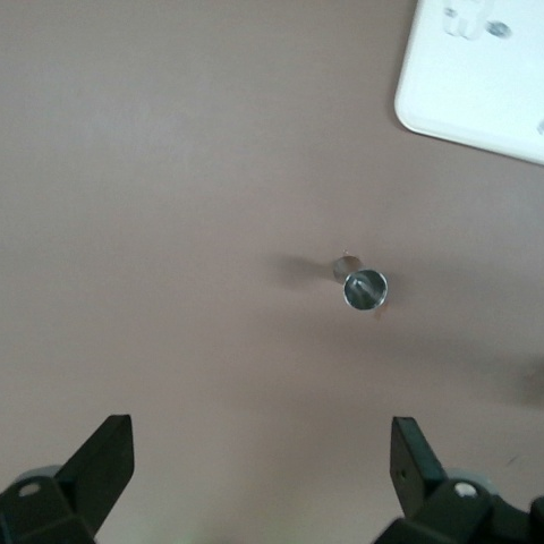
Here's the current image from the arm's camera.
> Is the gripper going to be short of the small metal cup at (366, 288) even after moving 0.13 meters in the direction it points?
yes
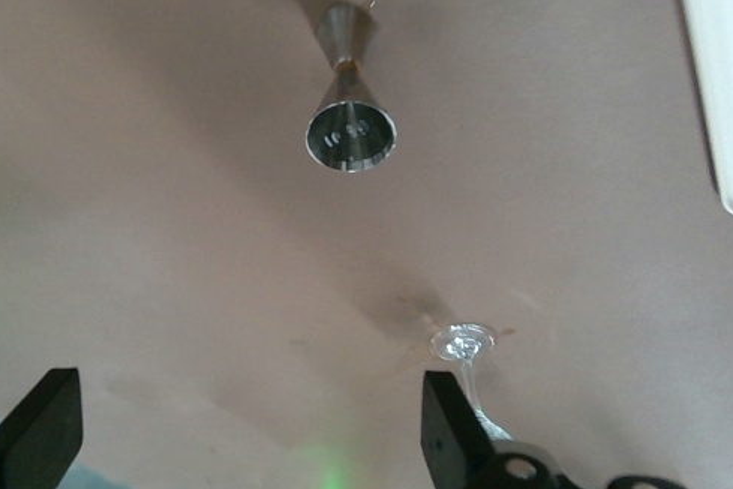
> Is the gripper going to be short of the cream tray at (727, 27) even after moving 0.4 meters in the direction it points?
no
